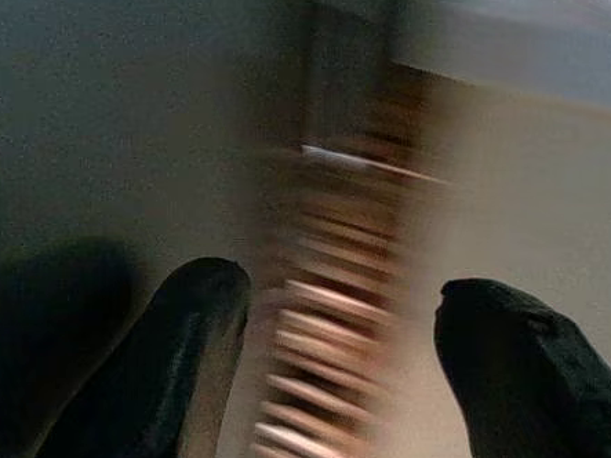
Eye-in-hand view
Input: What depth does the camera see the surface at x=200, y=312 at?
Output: 0.074 m
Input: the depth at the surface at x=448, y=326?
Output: 0.098 m
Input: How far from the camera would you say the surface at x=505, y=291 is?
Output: 0.087 m
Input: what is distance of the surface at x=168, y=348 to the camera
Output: 0.067 m
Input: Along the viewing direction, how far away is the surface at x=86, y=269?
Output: 0.090 m
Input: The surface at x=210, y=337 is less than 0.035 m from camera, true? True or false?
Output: false
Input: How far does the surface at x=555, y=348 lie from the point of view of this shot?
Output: 0.070 m
